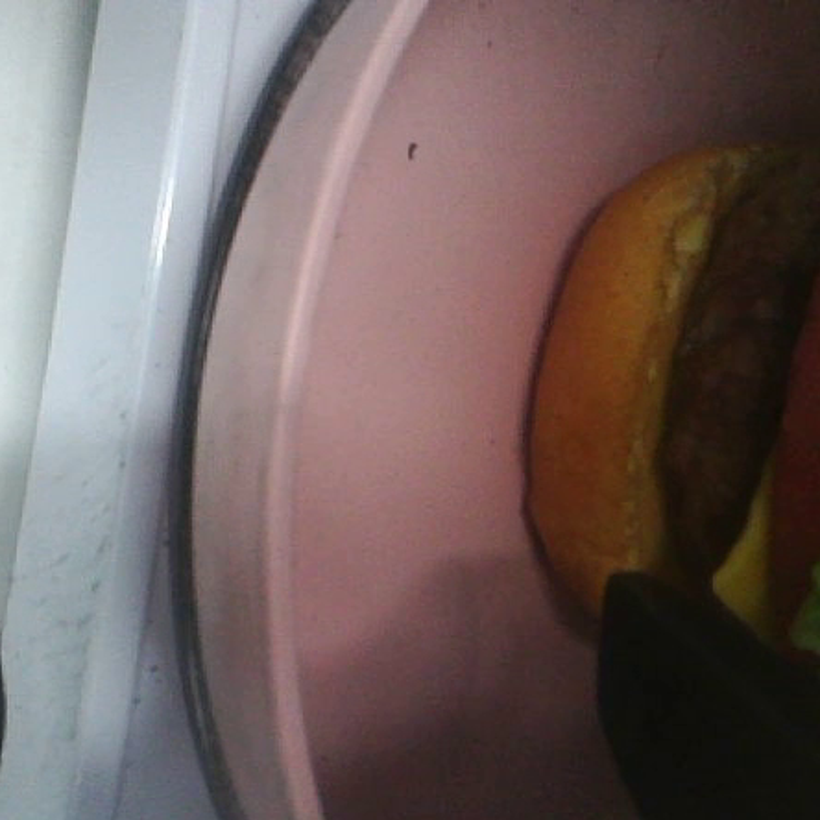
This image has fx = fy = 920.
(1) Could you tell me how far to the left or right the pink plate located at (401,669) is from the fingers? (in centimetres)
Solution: right 1.9 centimeters
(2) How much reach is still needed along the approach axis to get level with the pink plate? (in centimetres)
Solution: 2.6 centimeters
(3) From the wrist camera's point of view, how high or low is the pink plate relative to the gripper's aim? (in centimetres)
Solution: down 2.2 centimeters
